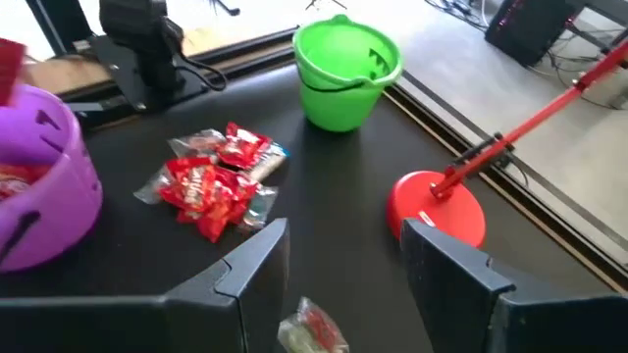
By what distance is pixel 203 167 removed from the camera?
0.436 meters

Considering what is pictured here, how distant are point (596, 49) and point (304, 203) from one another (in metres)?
3.572

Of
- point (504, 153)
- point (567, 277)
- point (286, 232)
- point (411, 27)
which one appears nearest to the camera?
point (286, 232)

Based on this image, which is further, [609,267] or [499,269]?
[609,267]

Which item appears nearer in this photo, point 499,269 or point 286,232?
point 499,269

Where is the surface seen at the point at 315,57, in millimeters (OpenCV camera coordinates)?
(-9, -201, 538)

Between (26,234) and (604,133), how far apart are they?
304.9 cm

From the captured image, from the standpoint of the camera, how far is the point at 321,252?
1.386 ft

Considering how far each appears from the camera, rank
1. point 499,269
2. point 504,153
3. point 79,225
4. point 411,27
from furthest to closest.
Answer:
point 411,27
point 504,153
point 79,225
point 499,269

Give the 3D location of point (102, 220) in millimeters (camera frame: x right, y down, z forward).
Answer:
(-272, 55, 394)

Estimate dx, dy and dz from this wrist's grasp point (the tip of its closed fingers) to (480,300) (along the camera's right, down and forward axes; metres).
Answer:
(0.022, 0.006, -0.046)

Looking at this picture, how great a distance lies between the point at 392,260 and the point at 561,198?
1864 millimetres

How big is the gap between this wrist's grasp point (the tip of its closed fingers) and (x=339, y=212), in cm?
35.8

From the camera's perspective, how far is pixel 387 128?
58.7 cm

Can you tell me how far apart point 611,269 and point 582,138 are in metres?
2.216

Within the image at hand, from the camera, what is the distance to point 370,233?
453mm

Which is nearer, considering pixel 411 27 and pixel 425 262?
pixel 425 262

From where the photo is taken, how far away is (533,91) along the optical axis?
2.411 meters

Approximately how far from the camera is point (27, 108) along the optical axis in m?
0.349

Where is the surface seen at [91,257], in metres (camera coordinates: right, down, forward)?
(-0.267, 0.095, 0.367)

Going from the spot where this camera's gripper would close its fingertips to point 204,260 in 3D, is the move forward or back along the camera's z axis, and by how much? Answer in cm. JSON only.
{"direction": "forward", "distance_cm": 28.0}

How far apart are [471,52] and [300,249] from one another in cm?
274.8

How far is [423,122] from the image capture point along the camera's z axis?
2.010 ft

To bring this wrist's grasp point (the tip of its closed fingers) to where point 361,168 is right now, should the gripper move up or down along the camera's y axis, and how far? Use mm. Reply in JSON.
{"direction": "up", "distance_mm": 32}

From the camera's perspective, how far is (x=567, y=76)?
2.622m

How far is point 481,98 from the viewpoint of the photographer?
2.231m

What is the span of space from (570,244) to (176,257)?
1.924 ft
